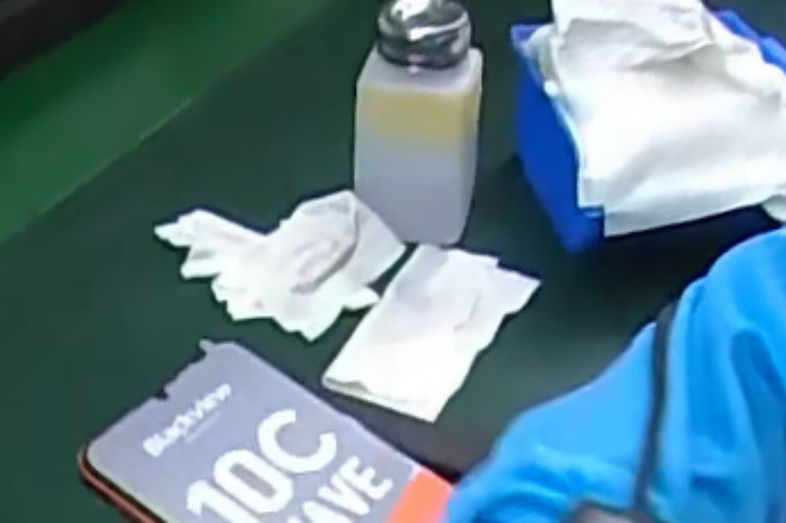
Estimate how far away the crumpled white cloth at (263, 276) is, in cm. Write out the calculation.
Edges: (181, 274), (404, 244)
Real size ≈ 10.0 cm
Size in the image = √((404 − 181)² + (274 − 244)²) = 225 px
Focal length ≈ 1290 px
Distance from the camera = focal length × real size ÷ size in the image = 1290 × 10.0 ÷ 225 = 57.3 cm
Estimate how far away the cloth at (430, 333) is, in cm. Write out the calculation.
Edges: (487, 255), (371, 403)
Real size ≈ 8.1 cm
Size in the image = √((487 − 371)² + (403 − 255)²) = 188 px
Distance from the camera = focal length × real size ÷ size in the image = 1290 × 8.1 ÷ 188 = 55.6 cm
